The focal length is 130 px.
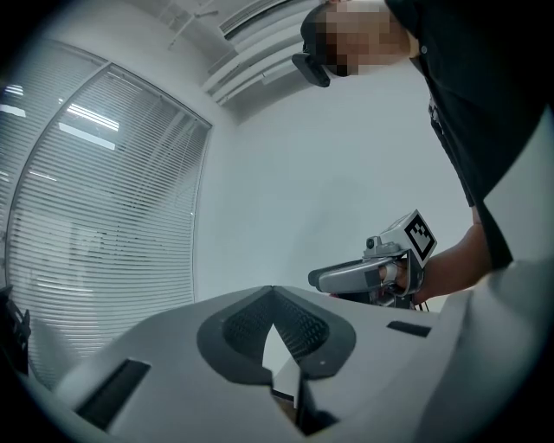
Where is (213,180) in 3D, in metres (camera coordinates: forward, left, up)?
(1.017, 0.534, 0.351)

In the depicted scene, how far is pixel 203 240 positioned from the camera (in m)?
0.861

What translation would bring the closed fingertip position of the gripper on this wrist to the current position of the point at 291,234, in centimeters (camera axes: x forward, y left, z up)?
(64.5, -7.9, -1.9)

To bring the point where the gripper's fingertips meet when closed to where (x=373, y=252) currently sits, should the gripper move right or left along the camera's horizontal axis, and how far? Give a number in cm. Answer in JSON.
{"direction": "right", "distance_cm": 15.3}

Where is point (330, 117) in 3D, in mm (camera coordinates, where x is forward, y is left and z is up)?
(754, -388, 755)

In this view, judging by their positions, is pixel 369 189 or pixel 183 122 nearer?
pixel 369 189

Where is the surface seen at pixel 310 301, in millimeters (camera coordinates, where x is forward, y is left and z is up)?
(74, -21, -51)

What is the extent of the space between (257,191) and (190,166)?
0.572m

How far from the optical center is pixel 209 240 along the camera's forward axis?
902mm

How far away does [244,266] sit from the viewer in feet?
2.872

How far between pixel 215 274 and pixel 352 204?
3.315ft

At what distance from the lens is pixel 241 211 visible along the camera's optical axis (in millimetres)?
971

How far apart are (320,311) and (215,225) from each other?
1037 mm

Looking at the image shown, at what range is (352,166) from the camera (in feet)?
2.107

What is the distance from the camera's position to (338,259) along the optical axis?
24.15 inches

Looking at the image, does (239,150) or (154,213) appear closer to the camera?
(154,213)

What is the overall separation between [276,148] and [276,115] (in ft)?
1.382

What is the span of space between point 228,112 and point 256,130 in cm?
66.0

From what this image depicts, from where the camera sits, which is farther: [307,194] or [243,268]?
[243,268]

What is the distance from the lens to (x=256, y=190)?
0.935m

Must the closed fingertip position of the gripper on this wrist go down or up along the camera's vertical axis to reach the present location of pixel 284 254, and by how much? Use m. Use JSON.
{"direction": "down", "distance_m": 0.143}

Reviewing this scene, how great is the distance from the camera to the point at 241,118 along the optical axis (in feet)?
4.144

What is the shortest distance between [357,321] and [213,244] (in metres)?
1.021

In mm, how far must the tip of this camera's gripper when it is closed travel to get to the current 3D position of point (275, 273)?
702

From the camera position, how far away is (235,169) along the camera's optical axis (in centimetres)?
110.8
